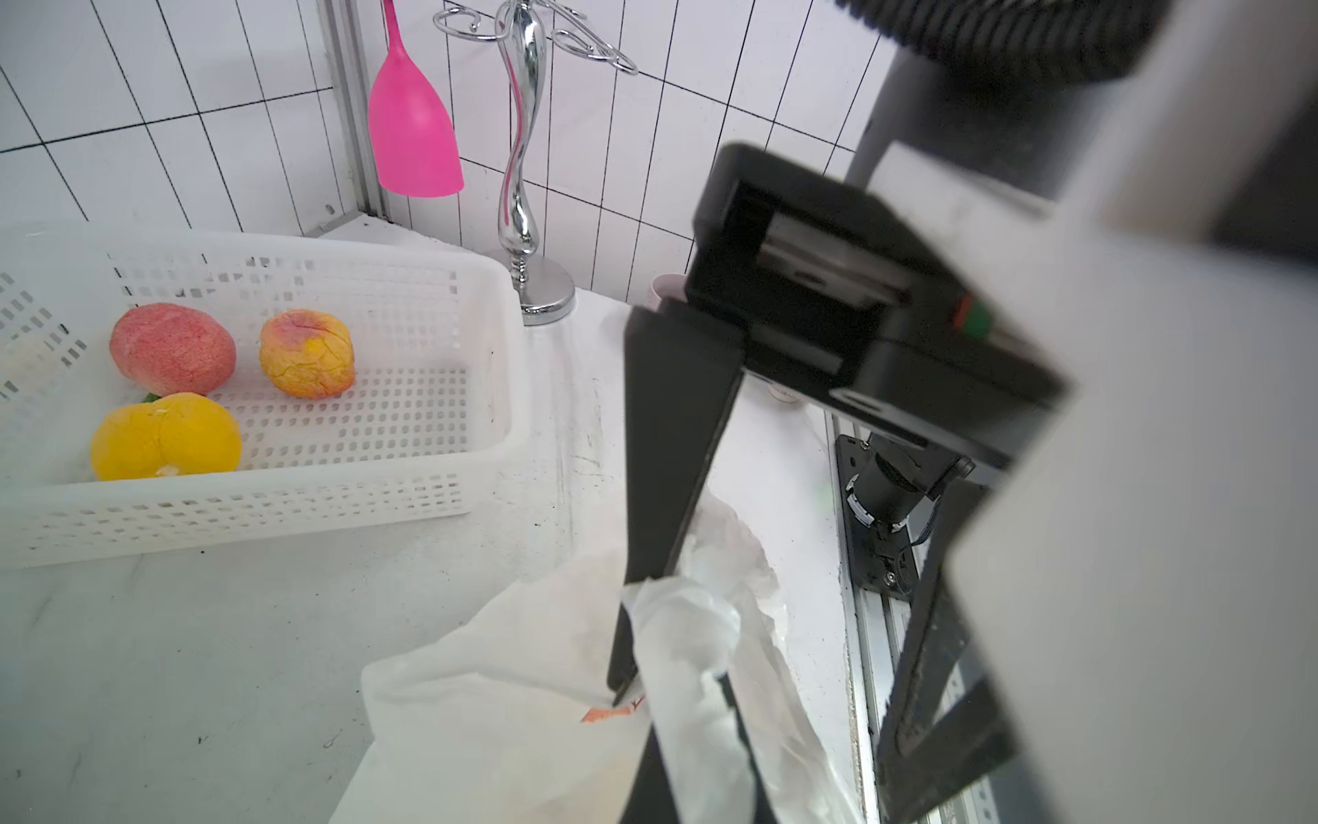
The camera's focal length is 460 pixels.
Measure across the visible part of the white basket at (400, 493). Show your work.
Actual span: about 24.9 cm
Opposite edges: (264, 235), (264, 538)
Apparent span = 538 - 235 = 303 px
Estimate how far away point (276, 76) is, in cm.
51.9
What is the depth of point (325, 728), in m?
0.270
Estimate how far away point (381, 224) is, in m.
0.651
